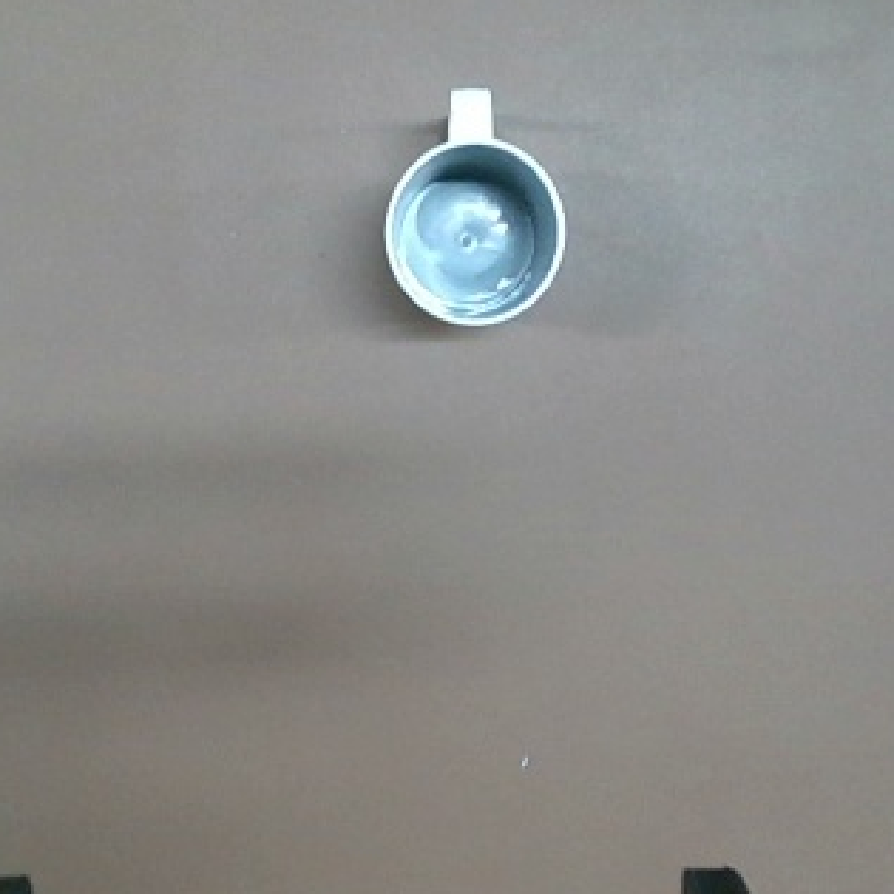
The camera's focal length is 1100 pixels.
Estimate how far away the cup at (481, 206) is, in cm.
55.9
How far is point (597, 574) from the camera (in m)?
0.625
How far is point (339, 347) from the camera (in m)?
0.604
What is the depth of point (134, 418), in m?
0.611
